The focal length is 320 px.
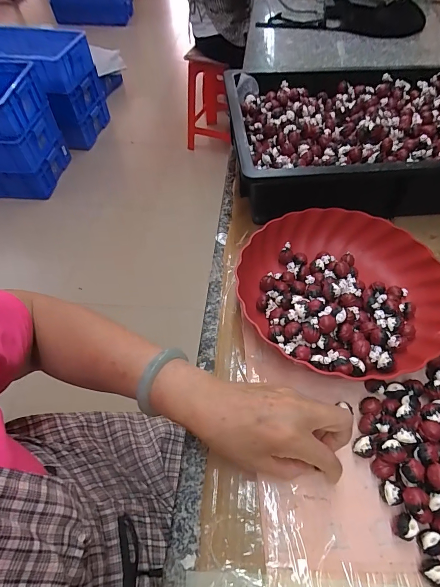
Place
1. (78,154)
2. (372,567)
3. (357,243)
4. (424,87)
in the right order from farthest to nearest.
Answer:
(78,154), (424,87), (357,243), (372,567)

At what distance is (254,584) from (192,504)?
0.081 m

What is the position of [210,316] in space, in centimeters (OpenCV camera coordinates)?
(-0.9, 3.6, 40.9)

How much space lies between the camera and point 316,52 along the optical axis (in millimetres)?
1003

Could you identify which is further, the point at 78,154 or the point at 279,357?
the point at 78,154

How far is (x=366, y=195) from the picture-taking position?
1.506ft

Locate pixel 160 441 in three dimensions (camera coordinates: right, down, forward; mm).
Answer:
(-72, 190, 386)

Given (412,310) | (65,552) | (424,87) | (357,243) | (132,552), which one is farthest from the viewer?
(424,87)

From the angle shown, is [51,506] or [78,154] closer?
[51,506]

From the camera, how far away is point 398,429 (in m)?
0.274

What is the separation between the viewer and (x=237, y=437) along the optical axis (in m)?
0.240

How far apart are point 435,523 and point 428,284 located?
10.45 inches

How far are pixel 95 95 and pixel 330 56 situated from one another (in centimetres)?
181.6

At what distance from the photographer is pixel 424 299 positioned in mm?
381

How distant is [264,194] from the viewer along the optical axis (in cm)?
45.4

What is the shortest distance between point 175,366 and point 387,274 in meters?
0.317

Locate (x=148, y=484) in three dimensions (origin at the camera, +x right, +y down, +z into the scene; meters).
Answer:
(-0.084, 0.235, 0.365)

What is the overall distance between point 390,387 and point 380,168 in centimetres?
28.2

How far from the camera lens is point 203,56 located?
1.922 meters

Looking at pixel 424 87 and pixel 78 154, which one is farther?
pixel 78 154

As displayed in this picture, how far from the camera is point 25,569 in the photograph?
6.94 inches

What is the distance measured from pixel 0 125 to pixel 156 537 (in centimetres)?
197.0

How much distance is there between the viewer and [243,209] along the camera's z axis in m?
0.534
